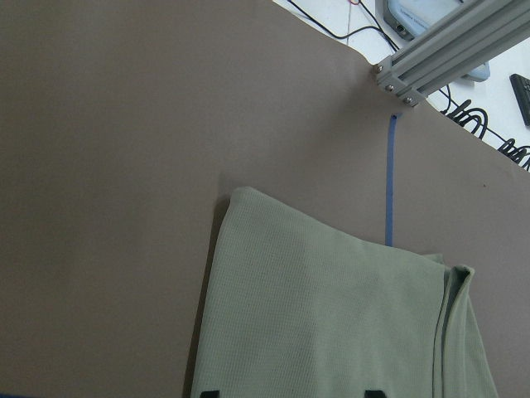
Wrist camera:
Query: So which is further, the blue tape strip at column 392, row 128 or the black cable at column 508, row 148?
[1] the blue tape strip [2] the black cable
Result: 2
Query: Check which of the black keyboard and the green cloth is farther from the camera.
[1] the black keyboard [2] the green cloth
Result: 1
